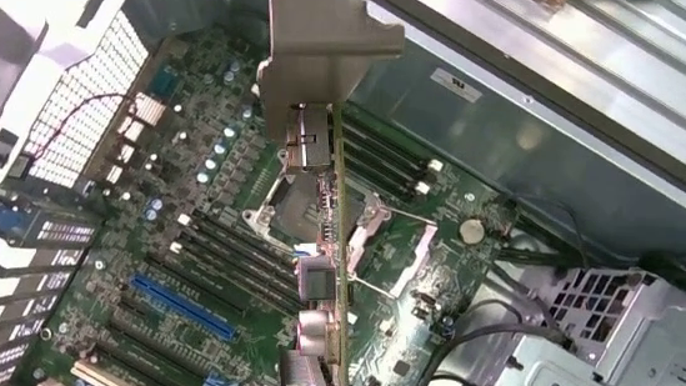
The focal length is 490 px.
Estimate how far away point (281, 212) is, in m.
0.39
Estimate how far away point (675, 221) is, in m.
0.27
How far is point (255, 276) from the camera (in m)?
0.39
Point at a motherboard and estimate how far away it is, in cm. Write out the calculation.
Pixel: (174, 320)
Opposite edges: (93, 188), (420, 371)
Apparent size = sqrt((420 - 93)^2 + (371 - 188)^2) = 375 px
Actual size ≈ 29.5 cm
Distance from the camera = focal length * actual size / apparent size = 490 * 29.5 / 375 = 38.5 cm
